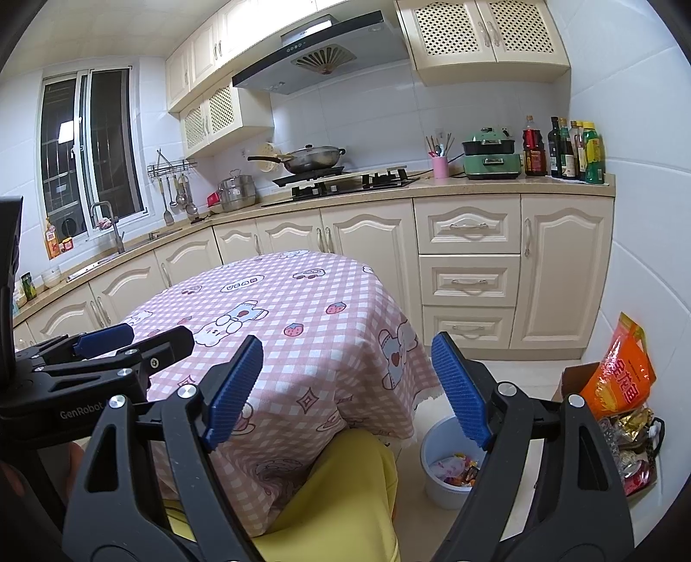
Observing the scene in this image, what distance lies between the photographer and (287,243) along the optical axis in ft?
4.183

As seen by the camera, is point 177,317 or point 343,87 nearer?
point 177,317

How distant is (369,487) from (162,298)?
584mm

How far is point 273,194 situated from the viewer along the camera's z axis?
6.156 ft

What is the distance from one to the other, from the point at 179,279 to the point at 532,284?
1704 mm

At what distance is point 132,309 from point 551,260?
1862 millimetres

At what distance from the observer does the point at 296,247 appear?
4.139 feet

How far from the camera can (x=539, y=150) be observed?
891 millimetres

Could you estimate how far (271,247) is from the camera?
1333 mm

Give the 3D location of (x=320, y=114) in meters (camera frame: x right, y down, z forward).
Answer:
(-0.172, -0.971, 1.511)

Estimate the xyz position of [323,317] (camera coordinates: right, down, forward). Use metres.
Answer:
(-0.031, 0.067, 0.341)

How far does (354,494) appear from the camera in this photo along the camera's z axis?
0.257 meters

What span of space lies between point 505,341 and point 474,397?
3.737 ft

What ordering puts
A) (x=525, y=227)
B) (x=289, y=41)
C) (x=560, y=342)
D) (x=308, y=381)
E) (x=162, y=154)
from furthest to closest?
(x=162, y=154) > (x=289, y=41) > (x=560, y=342) > (x=525, y=227) > (x=308, y=381)

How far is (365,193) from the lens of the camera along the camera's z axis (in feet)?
3.312

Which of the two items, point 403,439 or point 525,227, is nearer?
point 403,439

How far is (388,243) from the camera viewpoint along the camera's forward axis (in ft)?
3.452

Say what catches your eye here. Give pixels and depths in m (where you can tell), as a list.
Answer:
- pink checked tablecloth (277, 329): 0.335 m
- cardboard box (622, 428)
